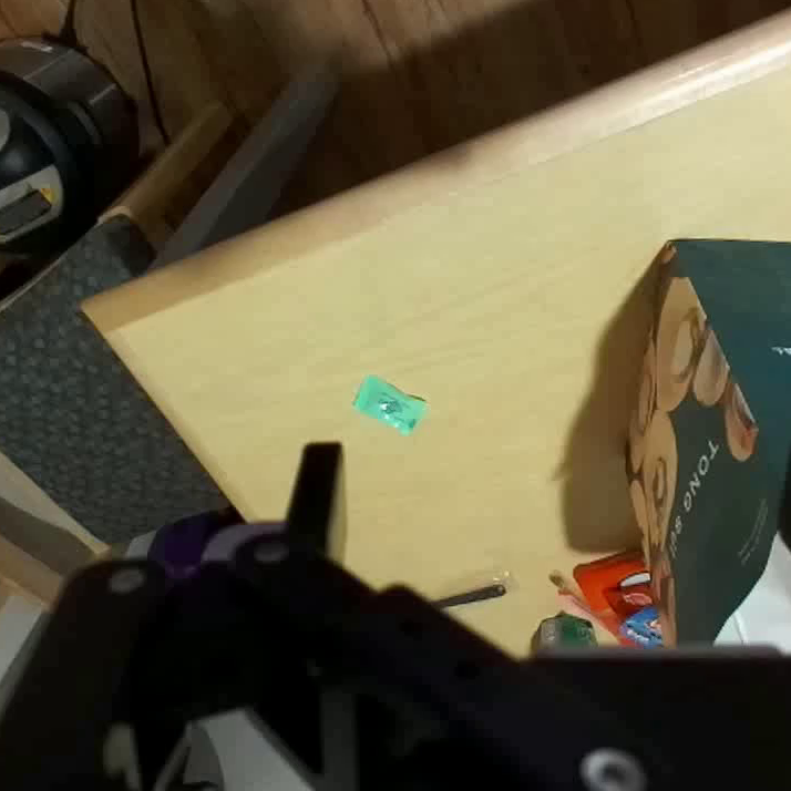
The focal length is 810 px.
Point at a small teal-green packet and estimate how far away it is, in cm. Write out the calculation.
Position in the image: (381, 401)
Endpoints: (359, 389), (420, 420)
Span in pixels = √((420 - 359)² + (420 - 389)²) = 68 px
Real span ≈ 5.8 cm
Distance = focal length · real span / span in pixels = 810 · 5.8 / 68 = 69.1 cm
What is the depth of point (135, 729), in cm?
9.4
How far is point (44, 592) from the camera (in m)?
1.206
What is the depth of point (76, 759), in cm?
7.9
